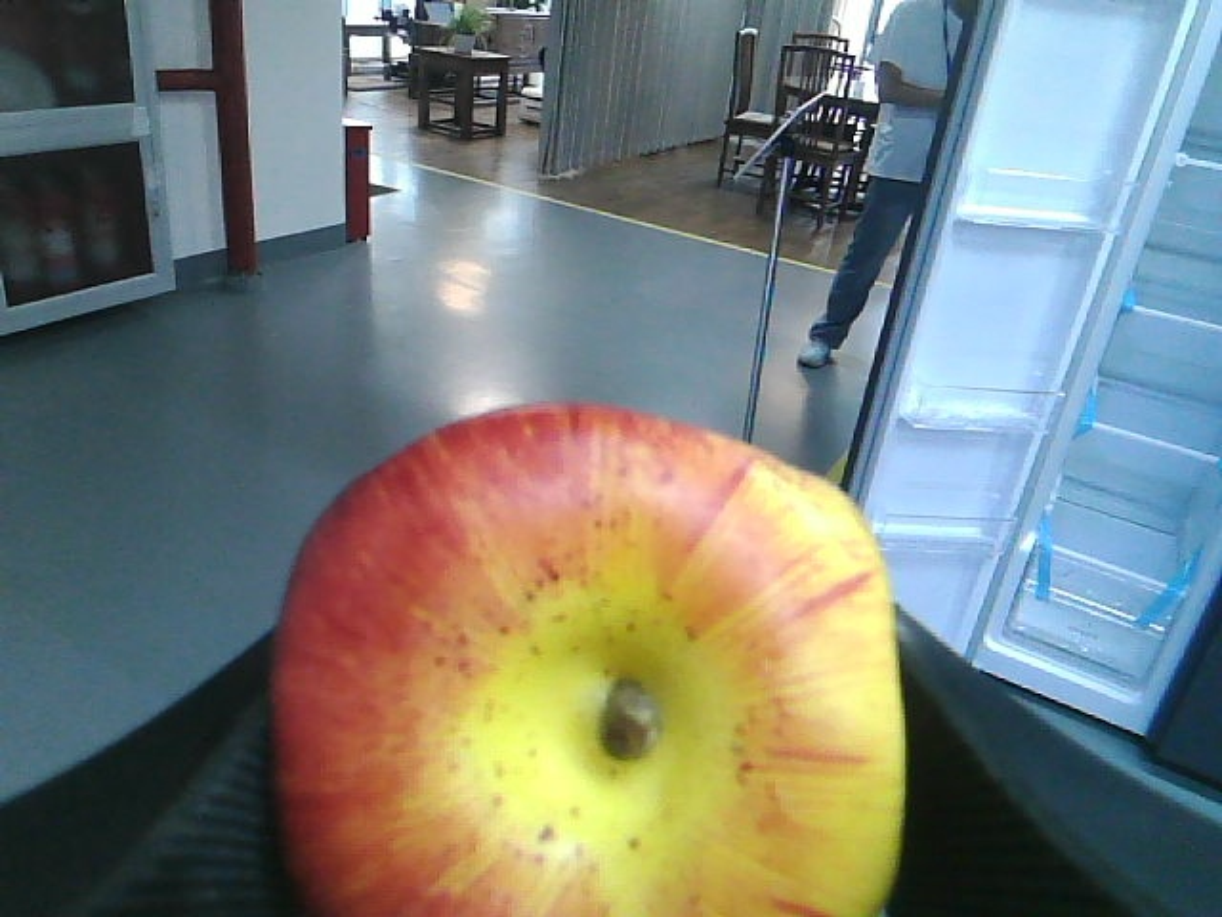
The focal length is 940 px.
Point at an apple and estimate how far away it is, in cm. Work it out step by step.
Pixel: (587, 673)
Edge pixels: (275, 661), (896, 661)
Size in the image = 896 - 275 = 621 px
Actual size ≈ 5.9 cm
Distance from the camera = focal length × actual size / size in the image = 940 × 5.9 / 621 = 8.9 cm
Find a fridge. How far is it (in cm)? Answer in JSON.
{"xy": [1037, 476], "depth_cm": 185.9}
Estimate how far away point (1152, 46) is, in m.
1.518
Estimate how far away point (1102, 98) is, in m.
1.548
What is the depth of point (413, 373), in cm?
335.1
